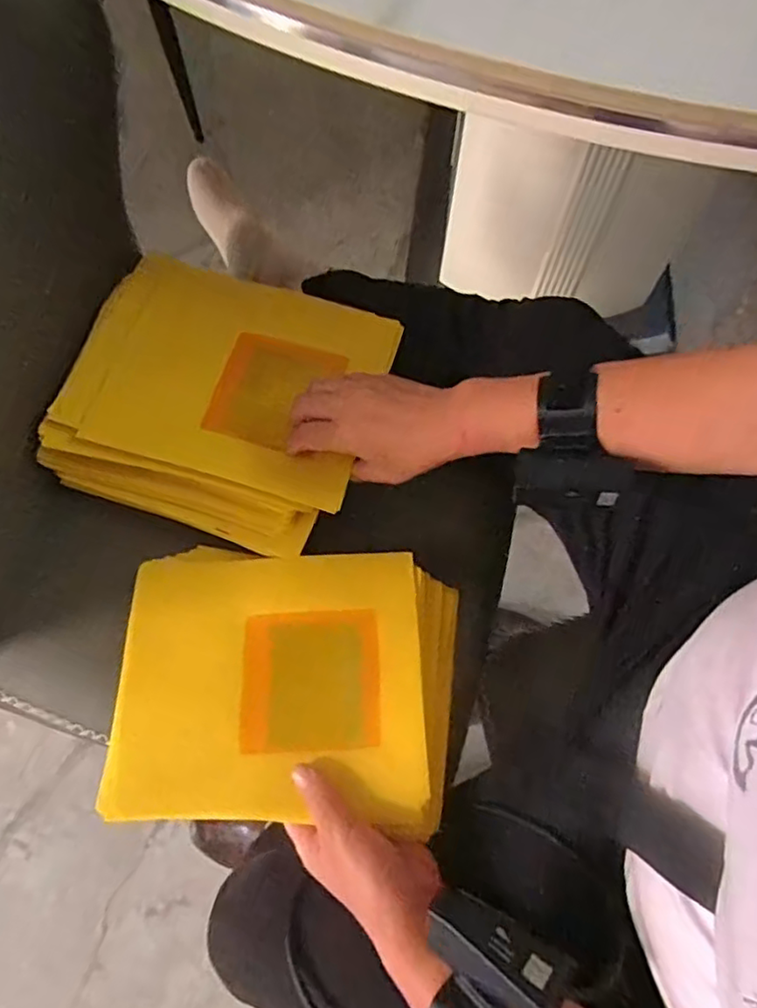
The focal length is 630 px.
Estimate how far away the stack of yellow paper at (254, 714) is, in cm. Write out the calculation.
Endpoints: (116, 695), (450, 695)
True span ≈ 25.2 cm
Span in the image = 450 − 116 = 334 px
Distance = focal length × true span ÷ span in the image = 630 × 25.2 ÷ 334 = 47.5 cm
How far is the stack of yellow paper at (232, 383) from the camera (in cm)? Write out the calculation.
Endpoints: (69, 371), (351, 471)
True span ≈ 26.2 cm
Span in the image = √((351 − 69)² + (471 − 371)²) = 299 px
Distance = focal length × true span ÷ span in the image = 630 × 26.2 ÷ 299 = 55.2 cm
